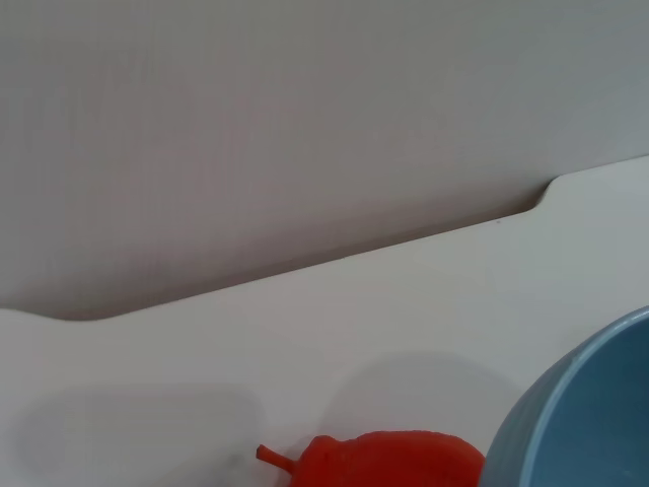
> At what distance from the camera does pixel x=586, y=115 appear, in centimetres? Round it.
~42 centimetres.
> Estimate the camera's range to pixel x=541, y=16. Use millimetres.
~323 millimetres.
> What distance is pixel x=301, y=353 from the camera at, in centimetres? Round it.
~32 centimetres.
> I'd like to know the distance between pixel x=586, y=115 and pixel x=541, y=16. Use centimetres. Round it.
~12 centimetres.
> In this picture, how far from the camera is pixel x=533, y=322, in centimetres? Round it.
~38 centimetres.
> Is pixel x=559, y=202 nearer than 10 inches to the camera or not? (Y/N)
N.
